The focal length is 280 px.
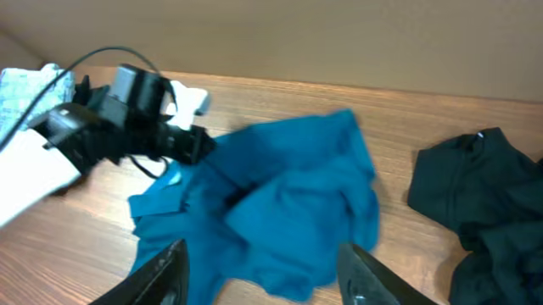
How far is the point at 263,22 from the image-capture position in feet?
1.498

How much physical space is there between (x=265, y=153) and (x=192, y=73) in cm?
30.5

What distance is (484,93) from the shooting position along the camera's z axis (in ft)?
1.525

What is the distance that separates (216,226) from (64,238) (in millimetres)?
349

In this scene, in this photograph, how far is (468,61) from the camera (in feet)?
1.350

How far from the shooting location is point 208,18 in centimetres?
48.4

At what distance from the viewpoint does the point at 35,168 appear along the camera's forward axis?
287mm

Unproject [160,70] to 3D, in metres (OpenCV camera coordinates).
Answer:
(-0.279, -0.210, 0.708)

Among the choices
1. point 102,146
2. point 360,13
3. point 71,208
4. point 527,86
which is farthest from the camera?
point 71,208

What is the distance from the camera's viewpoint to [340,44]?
0.455m

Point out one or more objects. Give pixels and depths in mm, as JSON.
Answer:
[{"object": "plain beige wall", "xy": [339, 35], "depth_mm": 436}]

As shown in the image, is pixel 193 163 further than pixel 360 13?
Yes

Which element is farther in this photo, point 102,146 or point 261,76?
point 261,76

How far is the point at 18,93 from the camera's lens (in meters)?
0.632

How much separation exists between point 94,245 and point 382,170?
56.4 centimetres

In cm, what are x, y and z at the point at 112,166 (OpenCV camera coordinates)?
(-35.0, 3.3, 61.3)

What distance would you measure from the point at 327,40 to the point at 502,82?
28.5 cm

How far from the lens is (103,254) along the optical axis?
20.72 inches
